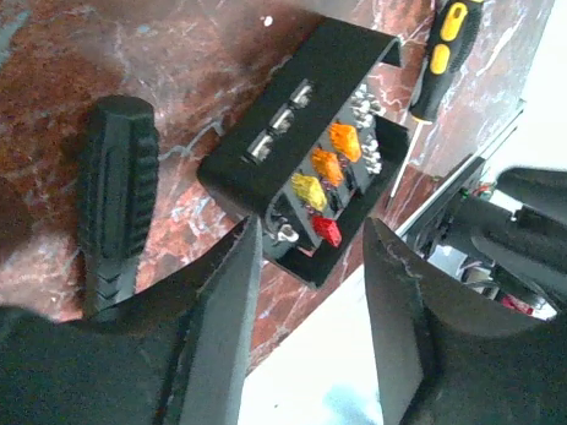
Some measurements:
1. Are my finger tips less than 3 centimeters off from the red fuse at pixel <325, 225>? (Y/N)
N
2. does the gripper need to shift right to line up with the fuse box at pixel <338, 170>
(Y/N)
Y
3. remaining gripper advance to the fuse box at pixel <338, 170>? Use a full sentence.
Depth-wise, along the approach, the fuse box at pixel <338, 170> lies in front of the fingers by 3.2 centimeters.
